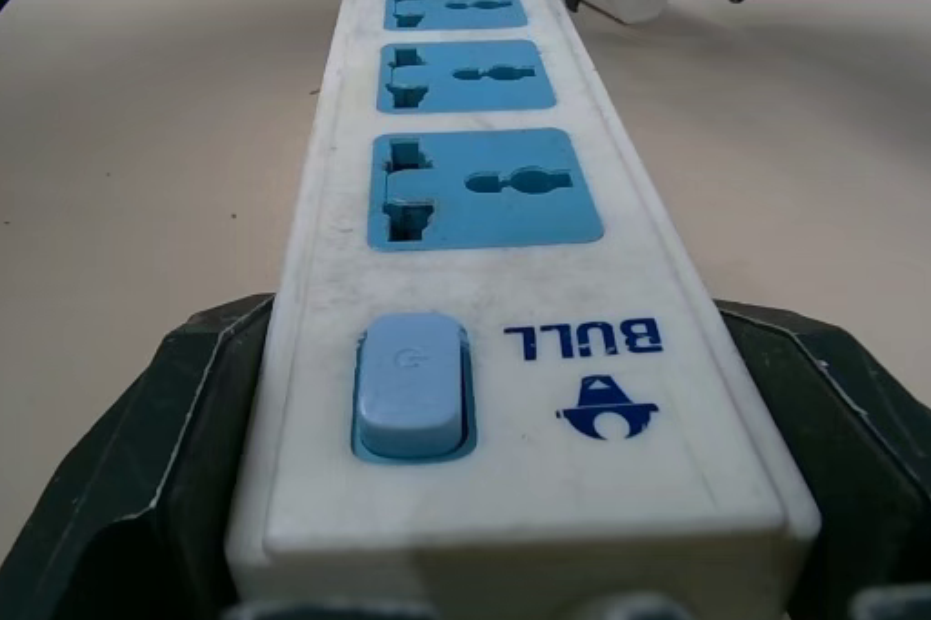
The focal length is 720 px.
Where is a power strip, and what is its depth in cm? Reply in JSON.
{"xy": [515, 431], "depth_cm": 6.7}
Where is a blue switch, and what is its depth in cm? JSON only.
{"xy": [413, 355], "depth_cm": 7.1}
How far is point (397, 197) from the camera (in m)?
0.100
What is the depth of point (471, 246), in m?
0.090
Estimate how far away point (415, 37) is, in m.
0.149
